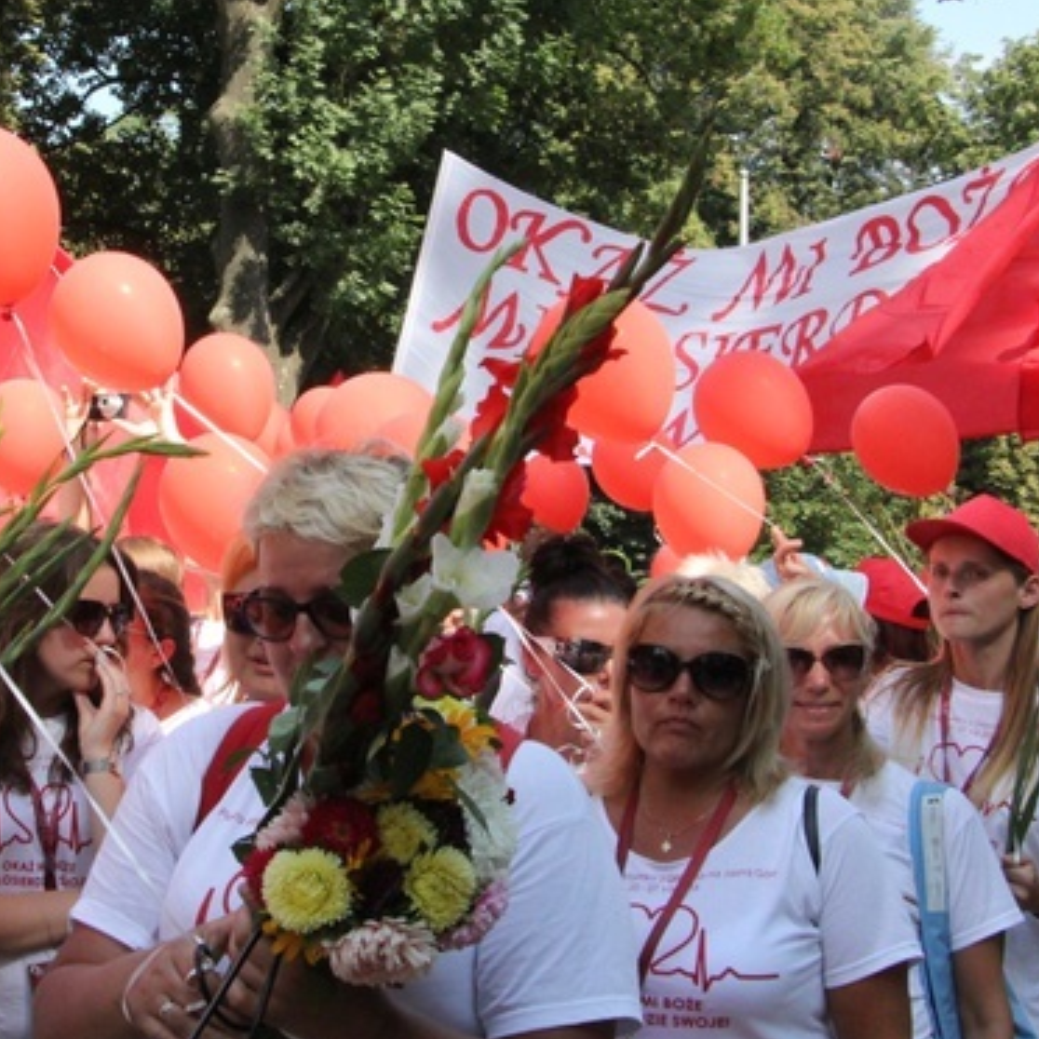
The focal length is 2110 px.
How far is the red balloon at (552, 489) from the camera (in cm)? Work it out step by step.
Edges: (556, 460), (556, 533)
Physical size ≈ 25.8 cm
Size in the image = 533 − 460 = 73 px
Depth = focal length × physical size ÷ size in the image = 2110 × 25.8 ÷ 73 = 745.7 cm
